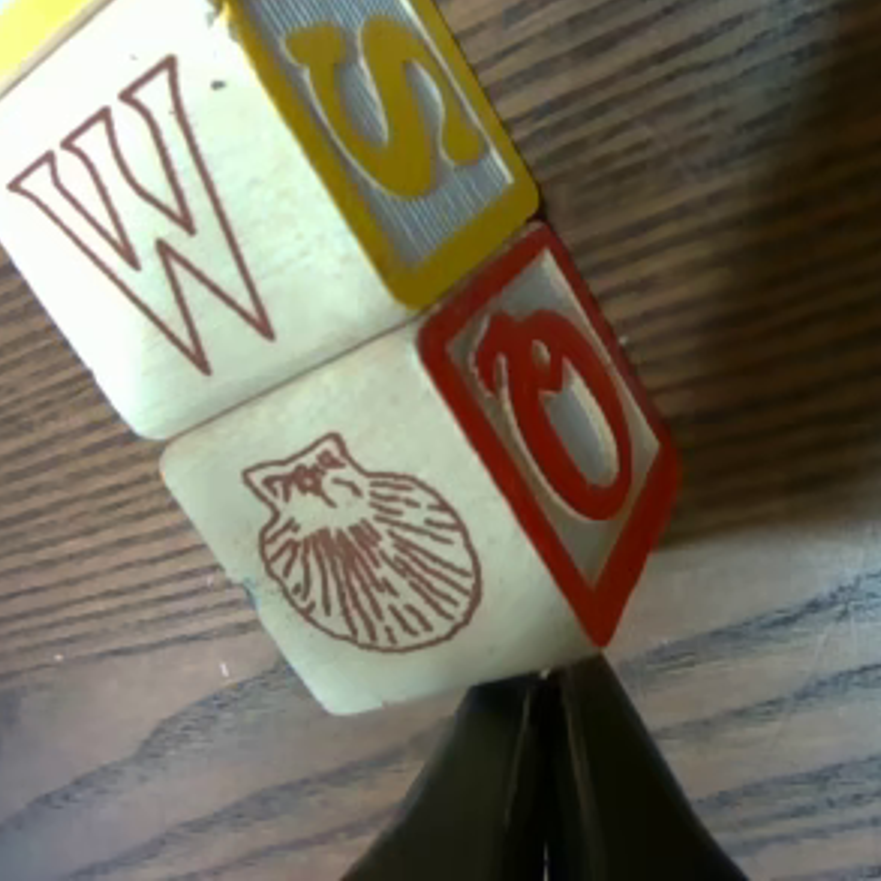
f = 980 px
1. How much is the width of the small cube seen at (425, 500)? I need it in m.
0.041 meters
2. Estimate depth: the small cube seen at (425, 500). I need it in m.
0.077 meters
